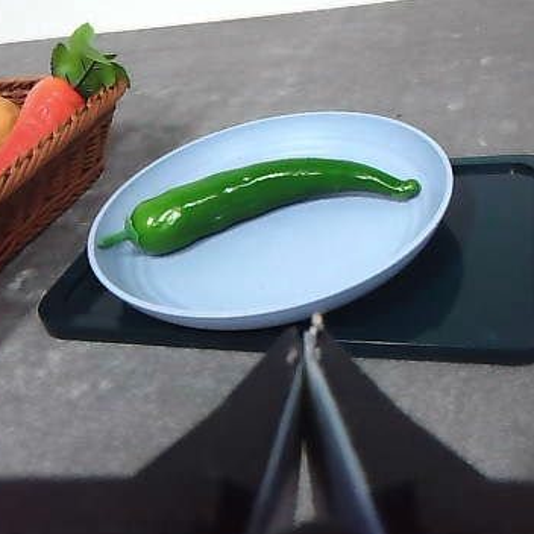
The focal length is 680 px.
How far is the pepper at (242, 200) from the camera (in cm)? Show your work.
Actual size ≈ 14.5 cm
Edges: (125, 227), (380, 170)
Size in pixels = √((380 − 125)² + (227 − 170)²) = 261 px
Depth = focal length × actual size / size in pixels = 680 × 14.5 / 261 = 37.8 cm
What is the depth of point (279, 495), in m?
0.095
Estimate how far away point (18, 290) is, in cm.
39.6
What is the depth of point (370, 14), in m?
0.711
